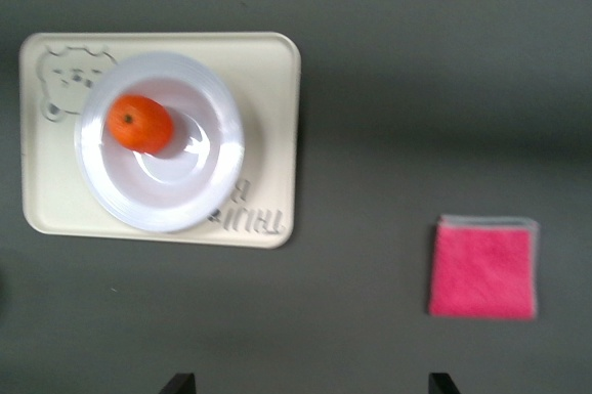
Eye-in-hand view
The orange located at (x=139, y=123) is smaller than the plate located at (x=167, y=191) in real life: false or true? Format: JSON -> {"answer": "true"}
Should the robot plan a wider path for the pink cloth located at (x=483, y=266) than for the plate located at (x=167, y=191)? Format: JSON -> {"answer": "no"}
